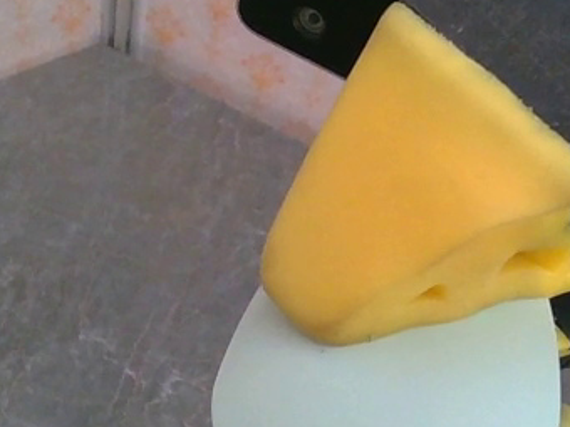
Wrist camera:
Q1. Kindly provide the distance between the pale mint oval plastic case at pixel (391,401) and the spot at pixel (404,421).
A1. The actual distance between the pale mint oval plastic case at pixel (391,401) and the spot at pixel (404,421) is close to 3 millimetres.

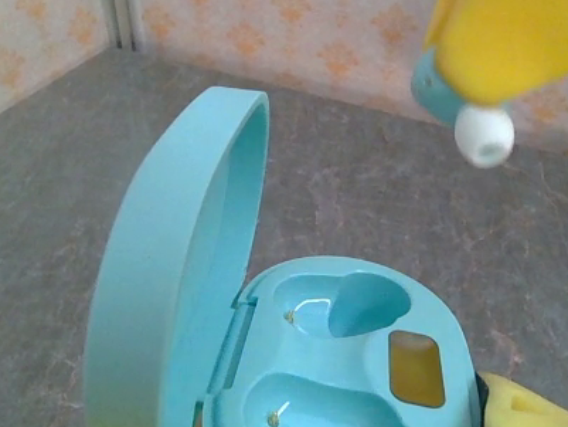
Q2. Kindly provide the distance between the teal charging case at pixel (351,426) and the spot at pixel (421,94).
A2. The actual distance between the teal charging case at pixel (351,426) and the spot at pixel (421,94) is close to 68 millimetres.

